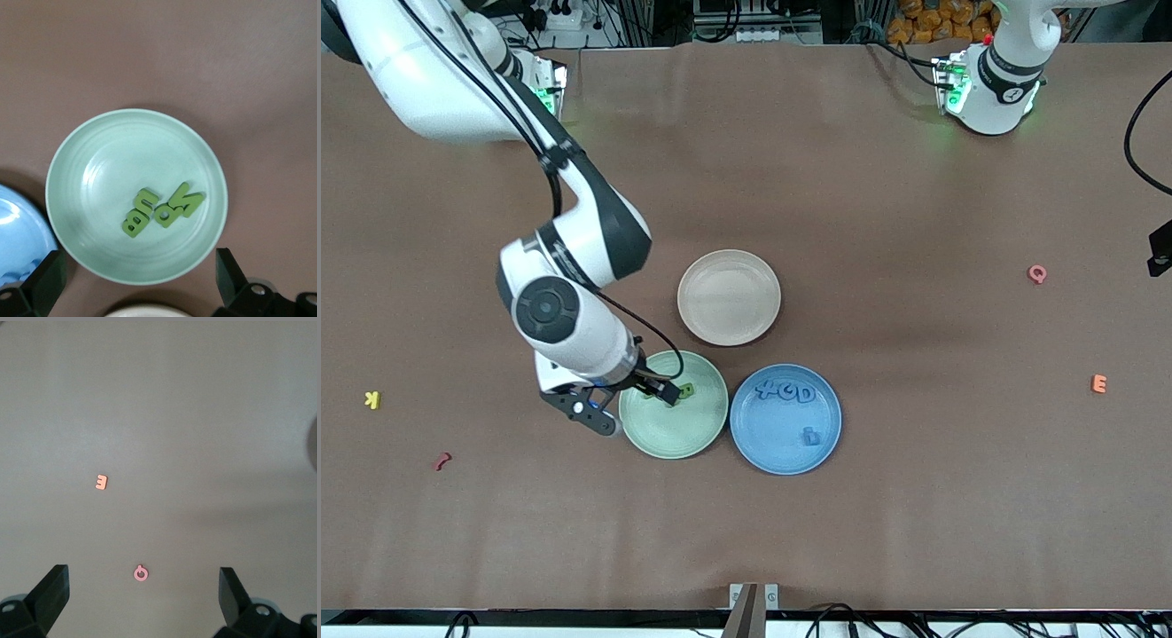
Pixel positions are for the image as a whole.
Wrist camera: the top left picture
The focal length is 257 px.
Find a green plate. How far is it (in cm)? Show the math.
Pixel: (98, 172)
Edge pixels: (45, 196), (227, 196)
Size in the image = 227 - 45 = 182 px
Real size ≈ 19.8 cm
Distance = focal length × real size / size in the image = 257 × 19.8 / 182 = 28.0 cm
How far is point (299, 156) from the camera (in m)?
0.281
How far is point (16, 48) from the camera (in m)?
0.285
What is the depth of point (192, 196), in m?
0.286
